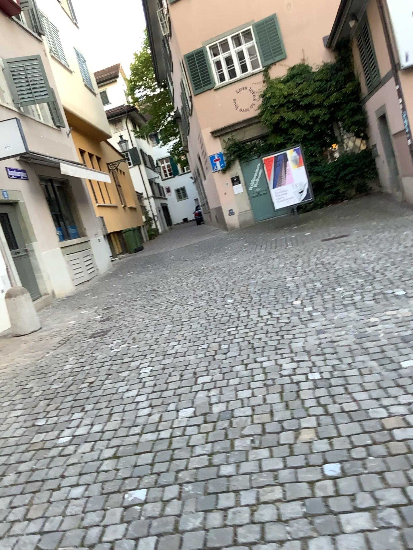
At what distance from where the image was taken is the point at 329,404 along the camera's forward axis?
2.69 meters

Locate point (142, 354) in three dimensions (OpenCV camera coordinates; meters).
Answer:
(-0.60, 0.81, 4.34)

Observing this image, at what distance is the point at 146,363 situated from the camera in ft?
13.4

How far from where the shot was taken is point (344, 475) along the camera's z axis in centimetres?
204

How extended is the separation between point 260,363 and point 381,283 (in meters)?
1.99

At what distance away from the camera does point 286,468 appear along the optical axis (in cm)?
218

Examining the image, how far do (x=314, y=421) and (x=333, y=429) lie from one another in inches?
5.7

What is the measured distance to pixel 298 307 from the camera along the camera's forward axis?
15.4 ft

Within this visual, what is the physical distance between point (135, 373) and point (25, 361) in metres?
1.67

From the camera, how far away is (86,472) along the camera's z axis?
2.55 meters

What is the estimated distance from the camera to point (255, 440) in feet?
8.13

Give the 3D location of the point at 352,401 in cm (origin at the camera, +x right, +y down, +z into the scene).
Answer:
(85, 77, 265)

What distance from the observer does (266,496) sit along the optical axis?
6.63 ft

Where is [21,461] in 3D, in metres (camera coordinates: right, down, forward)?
(-1.14, 1.19, 2.83)

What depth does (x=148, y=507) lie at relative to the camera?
2143 mm

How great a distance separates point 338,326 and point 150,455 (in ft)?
6.73

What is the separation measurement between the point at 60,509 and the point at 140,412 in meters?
0.92
